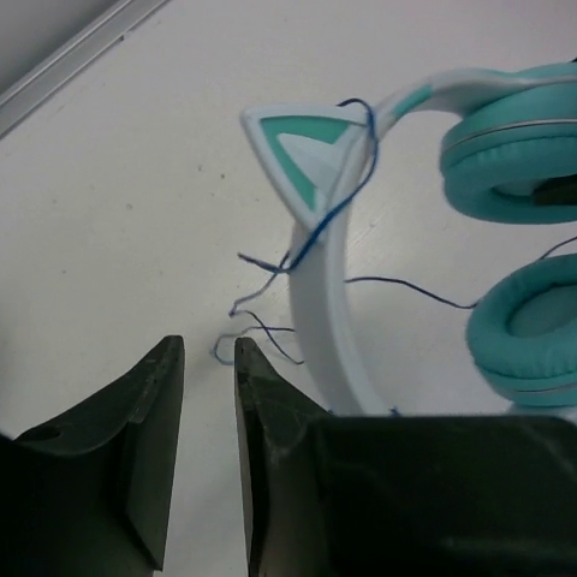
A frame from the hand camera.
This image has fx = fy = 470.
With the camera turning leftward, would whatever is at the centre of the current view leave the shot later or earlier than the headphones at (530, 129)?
later

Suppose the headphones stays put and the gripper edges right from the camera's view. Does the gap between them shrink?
yes

